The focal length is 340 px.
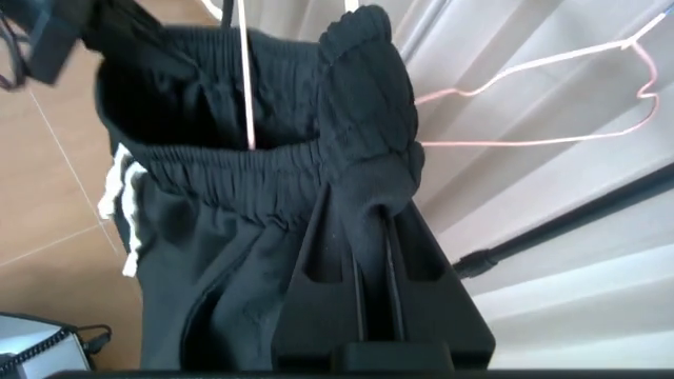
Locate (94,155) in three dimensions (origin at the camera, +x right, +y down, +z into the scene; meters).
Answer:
(-0.867, -0.126, 1.192)

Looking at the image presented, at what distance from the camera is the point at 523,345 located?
1046mm

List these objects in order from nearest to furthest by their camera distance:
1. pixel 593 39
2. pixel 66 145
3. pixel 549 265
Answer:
pixel 593 39, pixel 549 265, pixel 66 145

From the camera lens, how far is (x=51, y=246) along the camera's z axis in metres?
1.004

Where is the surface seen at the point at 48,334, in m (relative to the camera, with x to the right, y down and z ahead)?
(-0.614, 0.308, 0.707)

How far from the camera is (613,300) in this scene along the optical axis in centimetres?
77.6

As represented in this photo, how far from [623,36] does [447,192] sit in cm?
55.7

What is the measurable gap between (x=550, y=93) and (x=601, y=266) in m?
0.418

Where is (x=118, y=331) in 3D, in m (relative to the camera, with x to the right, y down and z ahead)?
(-0.633, 0.410, 0.966)

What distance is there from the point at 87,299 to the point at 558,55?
1.341 metres

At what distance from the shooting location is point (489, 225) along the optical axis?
0.968 meters

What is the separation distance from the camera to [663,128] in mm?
596

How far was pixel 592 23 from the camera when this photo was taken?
2.023 feet

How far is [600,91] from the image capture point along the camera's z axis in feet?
2.131

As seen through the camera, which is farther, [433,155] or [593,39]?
[433,155]

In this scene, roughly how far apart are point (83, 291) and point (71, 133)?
587 millimetres

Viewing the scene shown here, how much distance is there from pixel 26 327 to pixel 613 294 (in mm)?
1294

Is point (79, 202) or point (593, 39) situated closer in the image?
point (593, 39)

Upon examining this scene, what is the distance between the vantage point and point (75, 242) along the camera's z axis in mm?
1036

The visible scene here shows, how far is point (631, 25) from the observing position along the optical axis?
57.6cm

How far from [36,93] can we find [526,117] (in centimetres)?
161.7

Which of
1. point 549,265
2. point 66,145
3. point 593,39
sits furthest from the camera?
point 66,145
